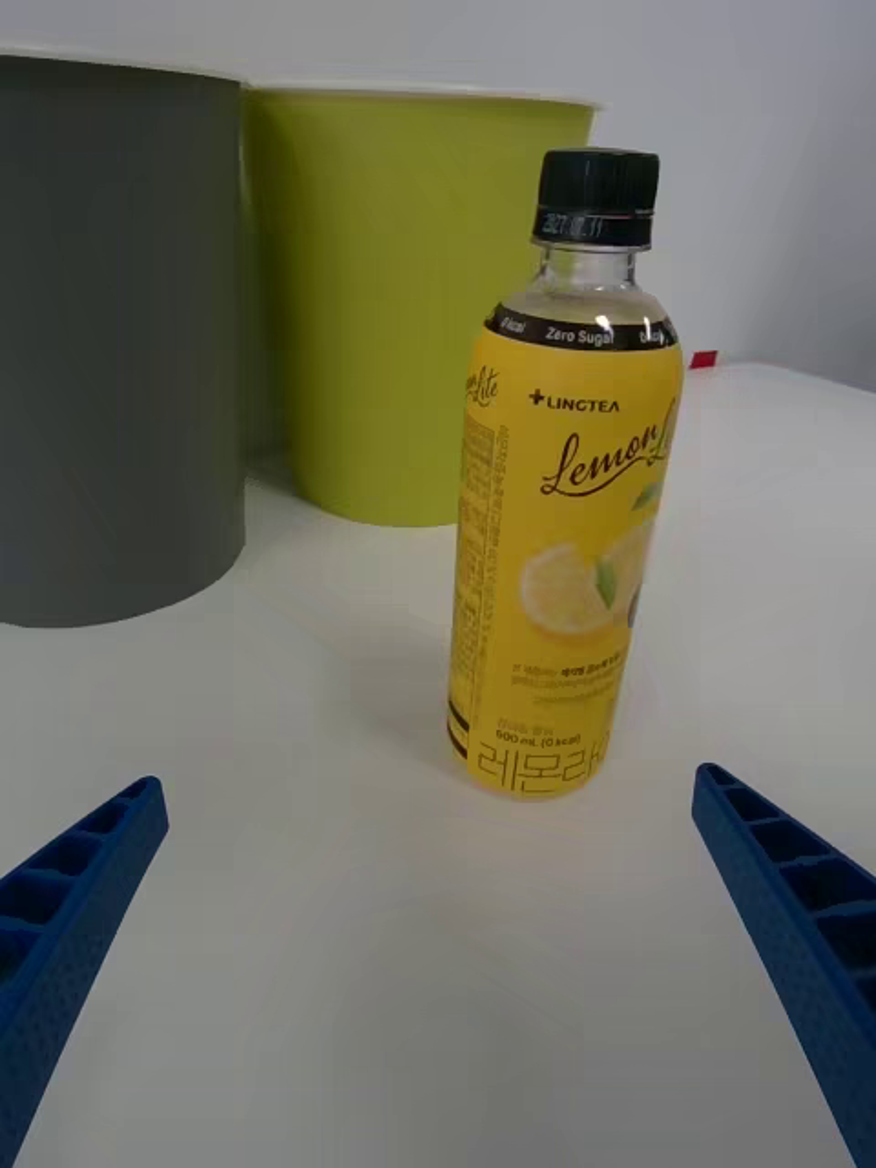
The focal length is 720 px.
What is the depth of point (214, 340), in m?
0.326
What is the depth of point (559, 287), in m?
0.190
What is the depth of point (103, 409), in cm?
29.6
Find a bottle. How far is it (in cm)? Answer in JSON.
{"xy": [557, 513], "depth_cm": 20.2}
